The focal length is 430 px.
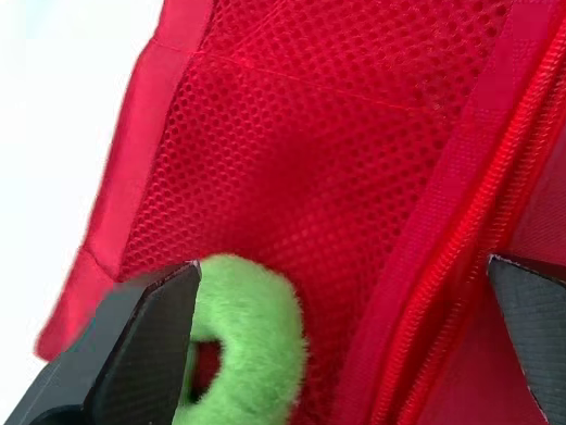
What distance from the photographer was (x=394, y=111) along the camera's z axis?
0.11 meters

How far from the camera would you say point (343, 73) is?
118 millimetres

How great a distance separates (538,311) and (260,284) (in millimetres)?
63

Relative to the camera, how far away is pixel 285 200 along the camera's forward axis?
4.84 inches

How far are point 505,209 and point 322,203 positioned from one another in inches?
1.76

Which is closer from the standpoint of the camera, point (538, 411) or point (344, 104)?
point (538, 411)

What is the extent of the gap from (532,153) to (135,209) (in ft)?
0.42

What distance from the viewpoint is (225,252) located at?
13.4 centimetres

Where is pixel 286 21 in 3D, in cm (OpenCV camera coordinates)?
(0.1, -5.8, 13.3)

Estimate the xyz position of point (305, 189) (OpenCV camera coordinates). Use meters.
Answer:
(0.006, -0.006, 0.119)

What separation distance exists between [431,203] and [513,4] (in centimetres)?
4.8

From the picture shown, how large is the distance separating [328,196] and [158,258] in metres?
0.06

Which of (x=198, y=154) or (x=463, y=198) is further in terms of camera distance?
(x=198, y=154)

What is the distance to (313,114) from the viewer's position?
11.9 centimetres

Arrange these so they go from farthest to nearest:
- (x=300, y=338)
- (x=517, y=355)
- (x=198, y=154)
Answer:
(x=198, y=154), (x=300, y=338), (x=517, y=355)

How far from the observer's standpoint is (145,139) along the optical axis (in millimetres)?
165

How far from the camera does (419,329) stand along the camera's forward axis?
92 mm

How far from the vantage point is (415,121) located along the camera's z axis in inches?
4.15

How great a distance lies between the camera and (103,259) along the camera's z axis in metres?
0.17

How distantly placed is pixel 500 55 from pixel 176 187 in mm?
105

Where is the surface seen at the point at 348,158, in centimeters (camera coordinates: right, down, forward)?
(1.7, -1.4, 11.2)

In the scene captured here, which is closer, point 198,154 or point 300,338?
point 300,338

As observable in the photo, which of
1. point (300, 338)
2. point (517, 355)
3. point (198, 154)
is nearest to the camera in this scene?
point (517, 355)
